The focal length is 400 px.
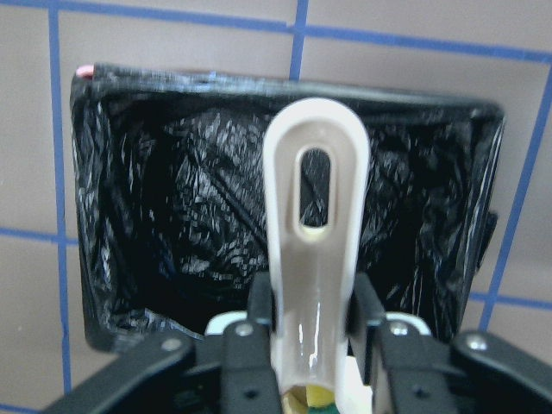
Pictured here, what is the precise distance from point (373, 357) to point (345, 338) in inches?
1.22

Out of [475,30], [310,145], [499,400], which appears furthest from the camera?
[475,30]

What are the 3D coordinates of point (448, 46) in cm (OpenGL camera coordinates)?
(16.1, 15.2, -38.0)

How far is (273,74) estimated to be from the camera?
15.68 inches

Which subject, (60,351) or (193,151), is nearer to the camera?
(193,151)

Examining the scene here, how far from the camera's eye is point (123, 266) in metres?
0.39

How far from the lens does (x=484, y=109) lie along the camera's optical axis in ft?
1.08

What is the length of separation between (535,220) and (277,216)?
1.277 feet

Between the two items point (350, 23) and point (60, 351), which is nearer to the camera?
point (350, 23)

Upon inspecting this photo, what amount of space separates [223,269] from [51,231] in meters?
0.20

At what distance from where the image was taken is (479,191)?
0.35 meters

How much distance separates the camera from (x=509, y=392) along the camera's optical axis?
9.2cm

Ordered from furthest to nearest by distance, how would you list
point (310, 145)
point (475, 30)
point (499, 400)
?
point (475, 30)
point (310, 145)
point (499, 400)

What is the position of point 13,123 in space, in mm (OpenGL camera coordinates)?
(-277, 85, -413)

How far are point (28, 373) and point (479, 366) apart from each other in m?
0.55

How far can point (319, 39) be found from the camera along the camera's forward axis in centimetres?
38.8

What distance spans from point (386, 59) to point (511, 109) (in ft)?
0.43

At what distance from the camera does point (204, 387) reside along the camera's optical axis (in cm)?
10.3

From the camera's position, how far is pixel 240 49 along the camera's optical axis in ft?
1.30

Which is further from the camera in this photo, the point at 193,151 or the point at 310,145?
the point at 193,151

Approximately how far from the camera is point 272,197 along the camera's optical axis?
0.13 m

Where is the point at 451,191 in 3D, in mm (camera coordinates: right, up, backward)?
(155, 13, -361)

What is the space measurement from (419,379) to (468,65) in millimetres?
376
